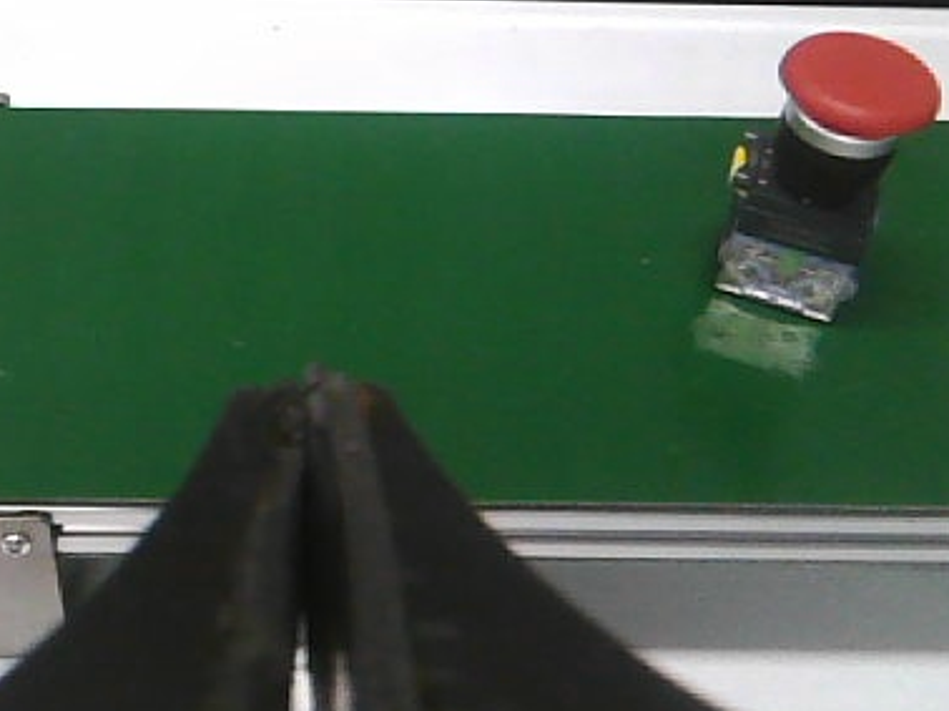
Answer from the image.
Question: Would the red button be narrow enough to fit between fingers spread 0.05 metres apart? (Y/N)
Answer: Y

Question: camera fixed. does the red button move left or right to get centred horizontally?
Answer: left

